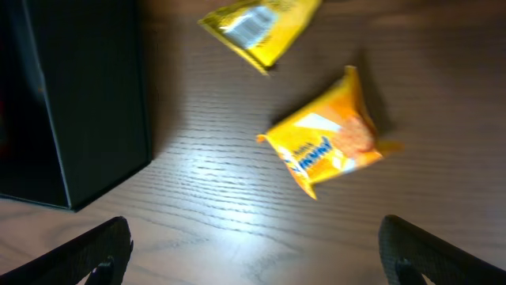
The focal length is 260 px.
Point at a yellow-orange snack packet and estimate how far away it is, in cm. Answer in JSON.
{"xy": [324, 142], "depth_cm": 16.0}
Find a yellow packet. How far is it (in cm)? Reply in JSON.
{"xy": [257, 26], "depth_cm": 14.1}
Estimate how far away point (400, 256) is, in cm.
7.8
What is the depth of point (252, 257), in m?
0.23
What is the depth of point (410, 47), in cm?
15.7
